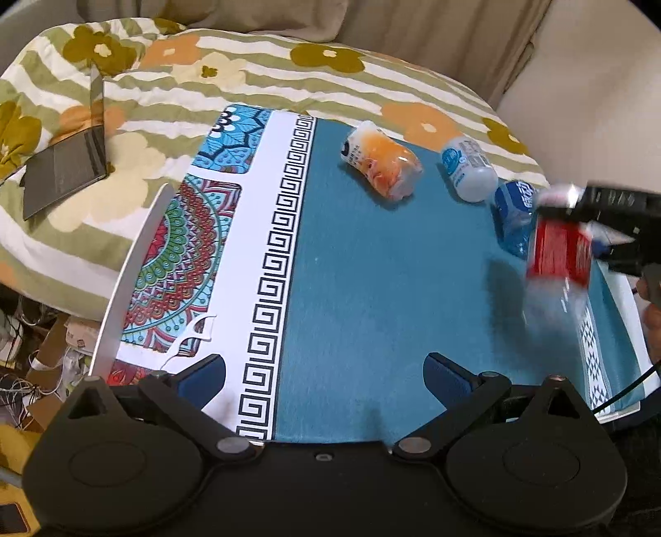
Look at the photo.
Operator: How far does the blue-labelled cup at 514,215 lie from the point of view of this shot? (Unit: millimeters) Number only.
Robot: 313
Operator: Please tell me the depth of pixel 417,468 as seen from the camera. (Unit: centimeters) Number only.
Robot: 5
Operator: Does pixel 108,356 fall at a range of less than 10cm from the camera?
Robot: nope
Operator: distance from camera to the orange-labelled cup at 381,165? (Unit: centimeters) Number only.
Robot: 29
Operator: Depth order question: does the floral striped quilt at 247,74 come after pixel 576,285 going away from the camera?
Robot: yep
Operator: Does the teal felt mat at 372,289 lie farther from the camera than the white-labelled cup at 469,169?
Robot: nope
